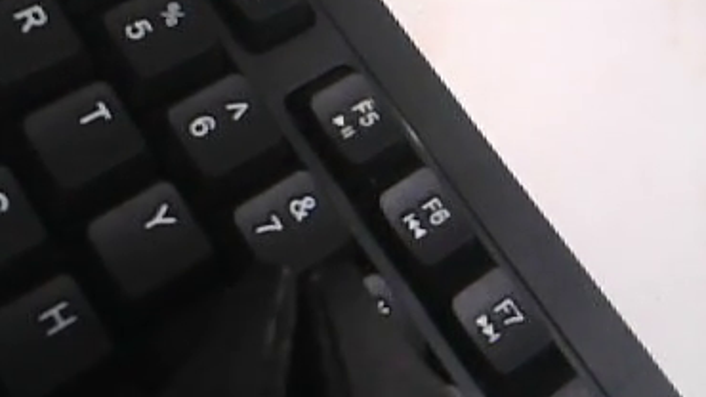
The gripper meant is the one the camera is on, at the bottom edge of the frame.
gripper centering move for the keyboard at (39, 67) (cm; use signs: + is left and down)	+3.9, -3.0
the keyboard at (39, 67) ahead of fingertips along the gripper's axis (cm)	3.7
